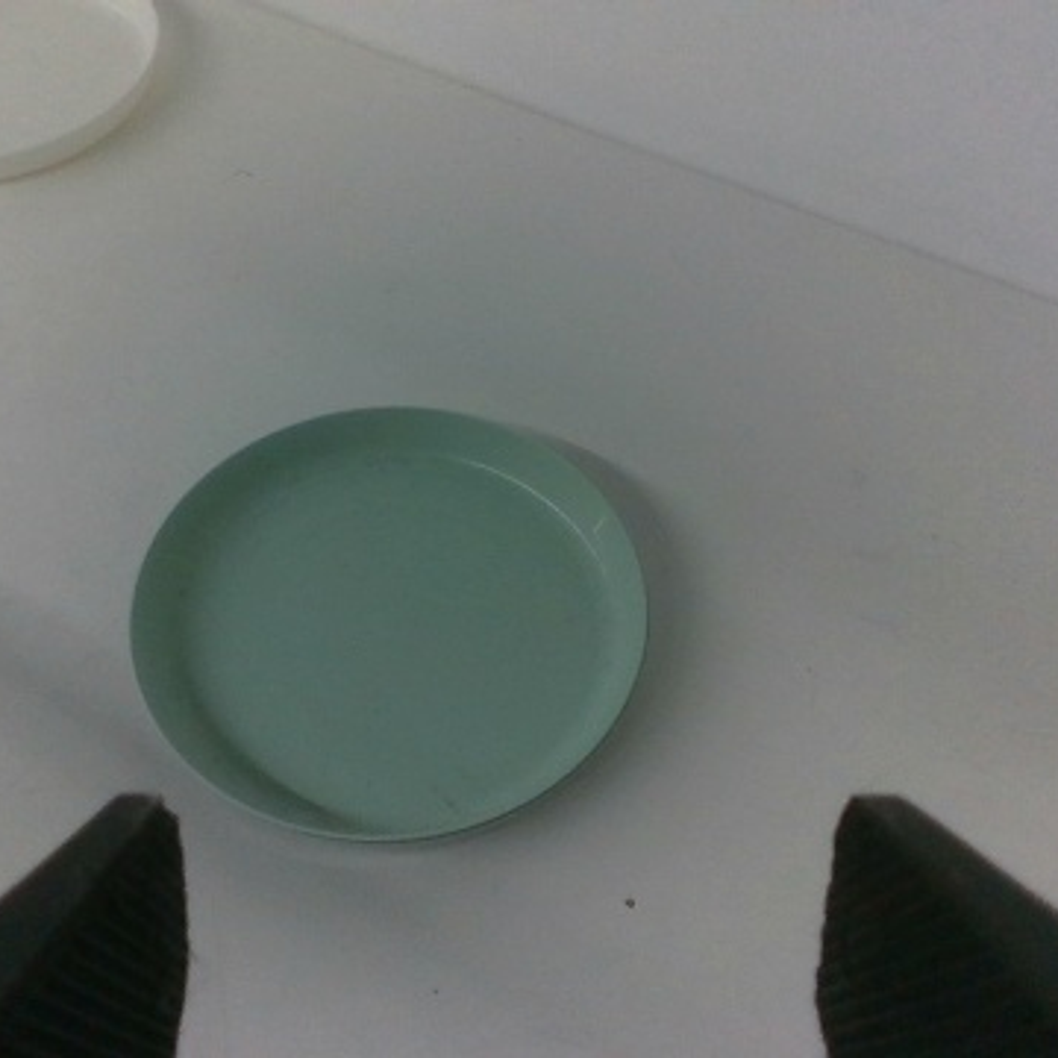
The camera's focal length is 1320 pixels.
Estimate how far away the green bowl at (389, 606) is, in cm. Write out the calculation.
Physical span ≈ 18.5 cm
Edge pixels: (133, 624), (645, 624)
Apparent span = 645 - 133 = 512 px
Distance = focal length × physical span / apparent span = 1320 × 18.5 / 512 = 47.7 cm
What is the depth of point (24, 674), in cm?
49.4
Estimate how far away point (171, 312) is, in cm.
60.7
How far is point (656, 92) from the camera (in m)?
0.63
